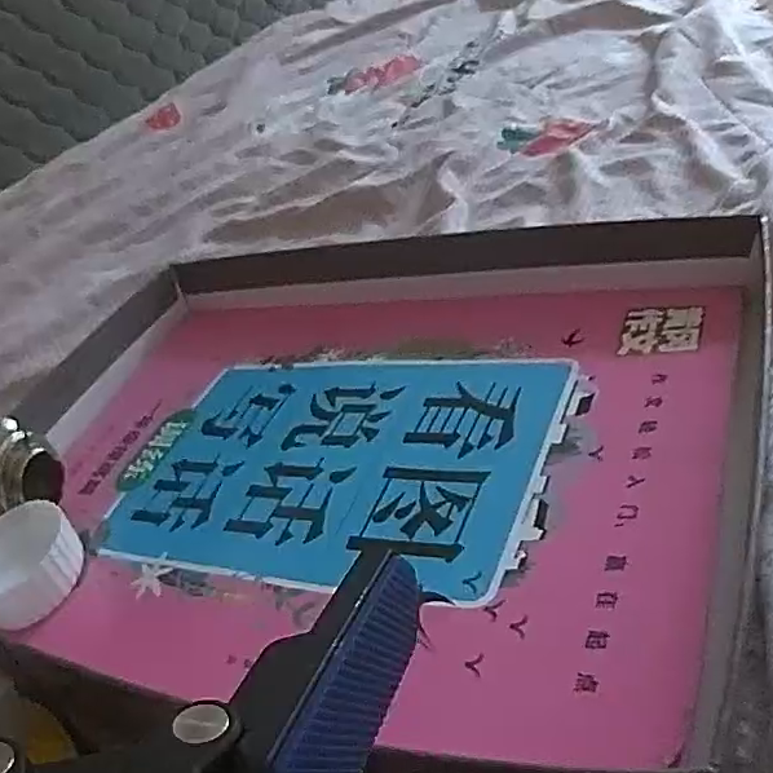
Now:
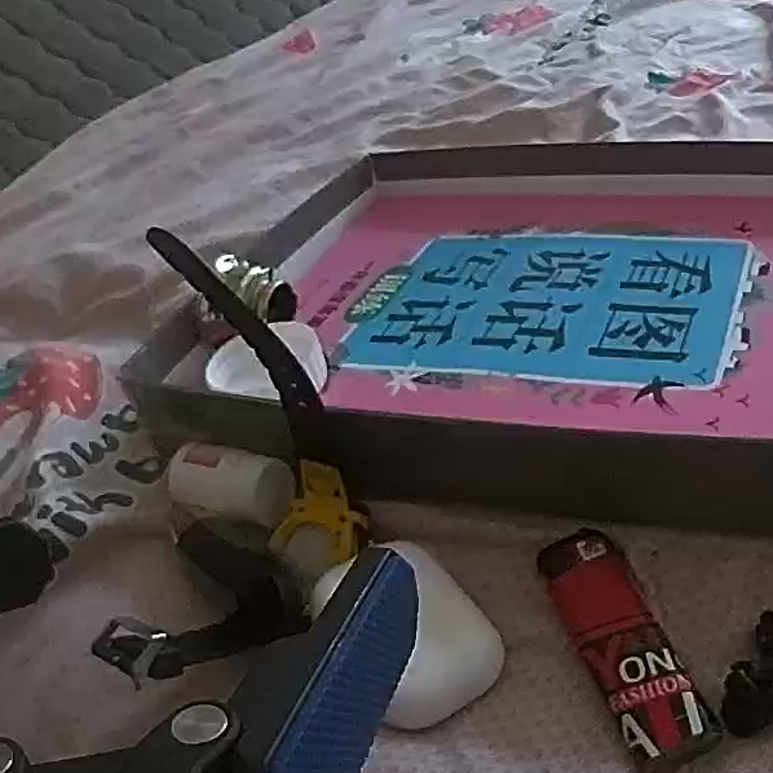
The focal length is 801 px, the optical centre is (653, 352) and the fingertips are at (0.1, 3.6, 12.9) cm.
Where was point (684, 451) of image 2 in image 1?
[399, 767]
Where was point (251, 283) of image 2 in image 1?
[7, 453]
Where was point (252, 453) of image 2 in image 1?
out of view
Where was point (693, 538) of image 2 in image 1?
out of view
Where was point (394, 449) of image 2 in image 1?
[113, 689]
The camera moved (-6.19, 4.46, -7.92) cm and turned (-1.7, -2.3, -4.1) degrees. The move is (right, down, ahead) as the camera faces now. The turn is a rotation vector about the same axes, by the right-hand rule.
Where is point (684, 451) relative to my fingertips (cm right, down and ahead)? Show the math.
Match in image 1: (399, 767)
Lens distortion: too large to triangulate
Depth ≈ 22.0 cm
Right of the camera = (x − centre x) × depth ÷ focal length = (684 − 653) × 22.0 ÷ 801 = 0.9 cm
Down from the camera = (y − centre y) × depth ÷ focal length = (451 − 352) × 22.0 ÷ 801 = 2.7 cm
Offset = (right, down, depth) − fingertips = (0.9, 2.7, 22.0) − (0.1, 3.6, 12.9) = (0.8, -0.9, 9.1) cm
Would closing now pinch that exact spot? no
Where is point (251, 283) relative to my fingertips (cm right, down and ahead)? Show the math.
Match in image 1: (7, 453)
Lens distortion: too large to triangulate
Depth ≈ 31.6 cm
Right of the camera ≈ -17.5 cm
Down from the camera ≈ -3.0 cm
Offset = (right, down, depth) − fingertips = (-17.5, -3.0, 31.6) − (0.1, 3.6, 12.9) = (-17.6, -6.6, 18.7) cm
Would closing now pinch that exact spot? no
